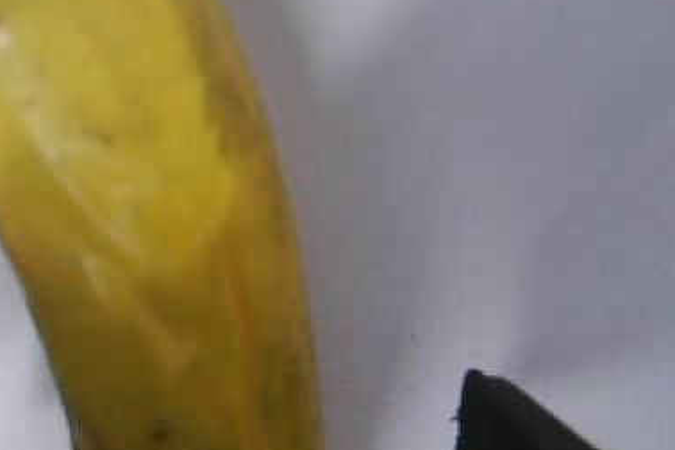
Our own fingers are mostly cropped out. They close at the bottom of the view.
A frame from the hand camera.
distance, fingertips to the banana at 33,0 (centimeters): 6
